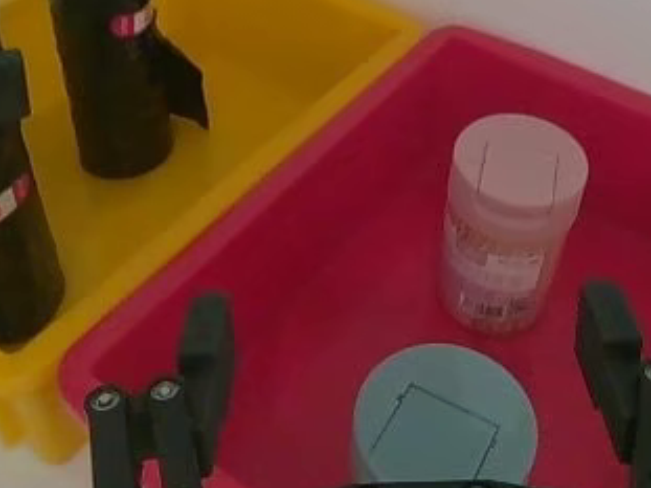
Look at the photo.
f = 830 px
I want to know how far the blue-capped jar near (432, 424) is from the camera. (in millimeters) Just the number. 219
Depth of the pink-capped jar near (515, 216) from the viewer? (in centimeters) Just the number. 28.8
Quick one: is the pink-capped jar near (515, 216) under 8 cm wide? Yep
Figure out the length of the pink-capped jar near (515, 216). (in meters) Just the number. 0.089
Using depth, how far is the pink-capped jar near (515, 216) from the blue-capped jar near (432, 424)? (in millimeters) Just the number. 91
